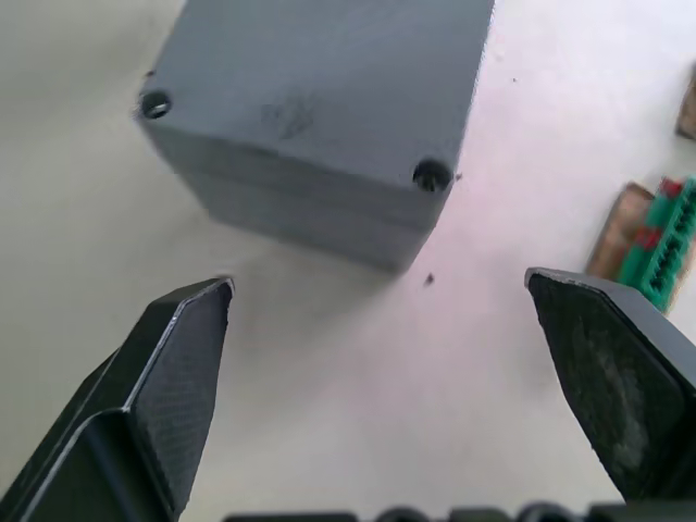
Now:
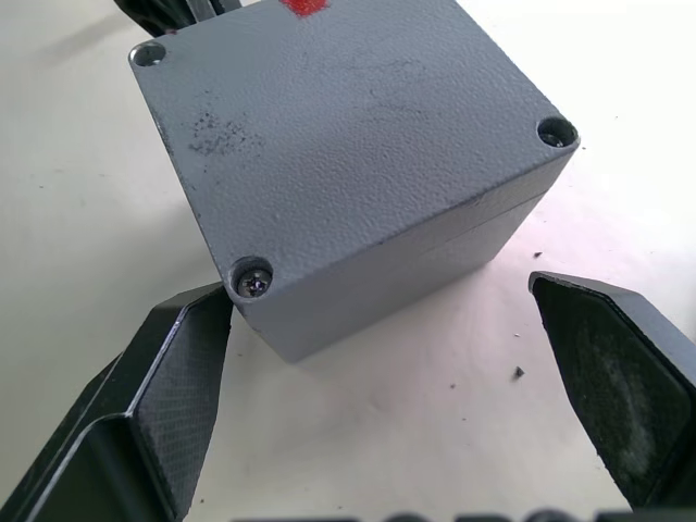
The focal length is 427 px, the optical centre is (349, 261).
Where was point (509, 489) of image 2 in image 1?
[419, 361]
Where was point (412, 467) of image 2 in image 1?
[339, 342]
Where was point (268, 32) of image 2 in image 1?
out of view
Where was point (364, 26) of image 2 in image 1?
out of view
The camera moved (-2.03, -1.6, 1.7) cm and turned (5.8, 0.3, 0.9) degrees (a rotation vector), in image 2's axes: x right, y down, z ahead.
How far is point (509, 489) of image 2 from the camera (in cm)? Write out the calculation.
Match in image 1: (419, 361)
Lens distortion: small
With the camera's turn undone = (419, 361) rotated by (-5.8, -0.3, -0.9) degrees = (421, 407)
Shift in x = 421 − 509 = -88 px
Pixels from centre = 421 − 349 = 72 px
Depth = (focal length × move right − pixels from centre × move ahead) ÷ shift = (427 × (-2.03) − 72 × 1.7) ÷ (-88) = (-866.81 − 122.4) ÷ (-88) = -989.21 ÷ (-88) = 11.2 cm
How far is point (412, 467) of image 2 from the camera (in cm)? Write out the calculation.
Match in image 1: (339, 342)
Lens distortion: small
With the camera's turn undone = (339, 342) rotated by (-5.8, -0.3, -0.9) degrees = (338, 388)
Shift in y = 388 − 467 = -79 px
Pixels from centre = 388 − 261 = 127 px
Depth = (focal length × move down − pixels from centre × move ahead) ÷ shift = (427 × (-1.6) − 127 × 1.7) ÷ (-79) = (-683.2 − 215.9) ÷ (-79) = -899.1 ÷ (-79) = 11.4 cm
